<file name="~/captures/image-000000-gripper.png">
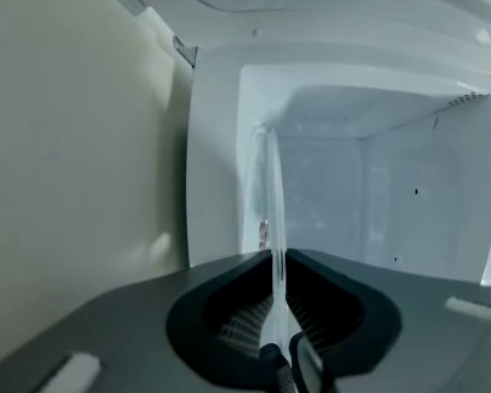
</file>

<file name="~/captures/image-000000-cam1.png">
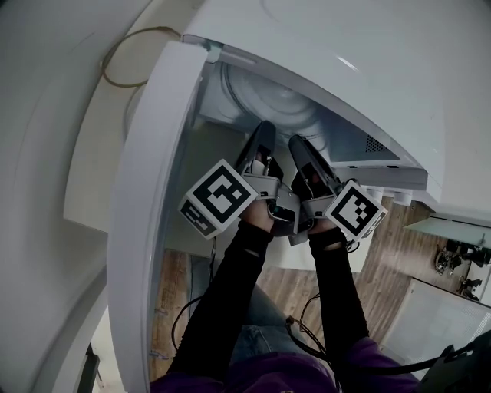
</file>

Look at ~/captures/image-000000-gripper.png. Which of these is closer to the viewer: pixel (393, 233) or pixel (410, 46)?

pixel (410, 46)

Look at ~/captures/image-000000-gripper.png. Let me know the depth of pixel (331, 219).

about 33 centimeters

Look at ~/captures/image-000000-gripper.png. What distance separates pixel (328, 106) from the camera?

about 18 centimeters

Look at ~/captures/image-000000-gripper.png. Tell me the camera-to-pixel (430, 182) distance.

about 14 centimeters

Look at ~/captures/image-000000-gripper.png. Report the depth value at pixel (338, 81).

about 9 centimeters

